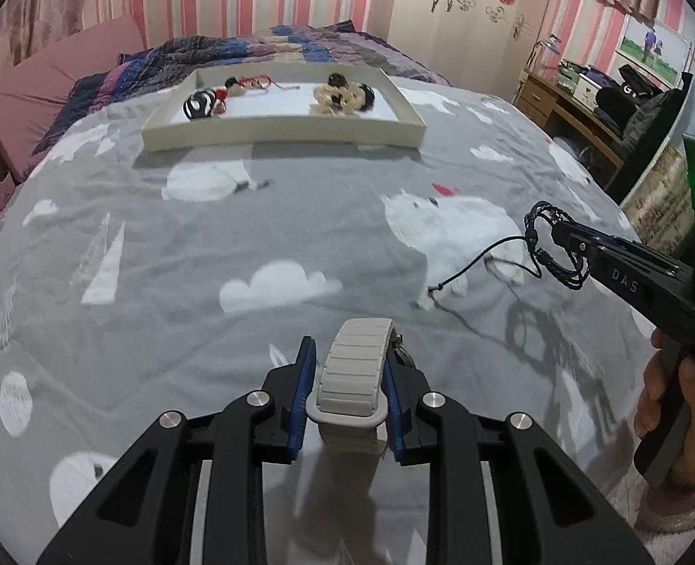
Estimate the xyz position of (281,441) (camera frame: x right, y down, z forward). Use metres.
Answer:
(-0.016, 0.040, 0.063)

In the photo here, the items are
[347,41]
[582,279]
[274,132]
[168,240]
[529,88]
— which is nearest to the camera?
[582,279]

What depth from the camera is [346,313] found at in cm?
18.8

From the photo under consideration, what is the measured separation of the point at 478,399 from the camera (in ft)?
0.538

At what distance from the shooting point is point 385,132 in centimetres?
29.5

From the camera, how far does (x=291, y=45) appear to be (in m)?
1.240

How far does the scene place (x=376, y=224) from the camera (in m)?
0.236

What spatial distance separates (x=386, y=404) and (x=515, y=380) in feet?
0.475

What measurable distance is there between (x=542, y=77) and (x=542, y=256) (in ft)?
10.680

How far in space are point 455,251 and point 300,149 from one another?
18.9 cm

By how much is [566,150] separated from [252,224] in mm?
2558

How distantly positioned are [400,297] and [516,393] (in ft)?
0.362

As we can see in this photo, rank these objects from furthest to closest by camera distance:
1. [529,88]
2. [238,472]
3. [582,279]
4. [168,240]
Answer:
[529,88], [168,240], [582,279], [238,472]

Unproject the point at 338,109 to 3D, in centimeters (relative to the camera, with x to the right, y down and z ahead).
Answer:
(-1.1, -21.4, 31.6)

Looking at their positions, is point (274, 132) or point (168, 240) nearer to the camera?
point (168, 240)

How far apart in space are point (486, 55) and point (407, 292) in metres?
3.017

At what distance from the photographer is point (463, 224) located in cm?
25.4

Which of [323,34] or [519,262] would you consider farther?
[323,34]

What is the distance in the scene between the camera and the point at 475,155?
34.0 centimetres

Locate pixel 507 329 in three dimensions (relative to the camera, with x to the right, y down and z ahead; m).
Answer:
(0.122, 0.036, 0.198)

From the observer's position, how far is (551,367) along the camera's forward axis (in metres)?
0.182

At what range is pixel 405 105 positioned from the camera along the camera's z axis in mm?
336

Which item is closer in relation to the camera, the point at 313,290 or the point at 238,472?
the point at 238,472
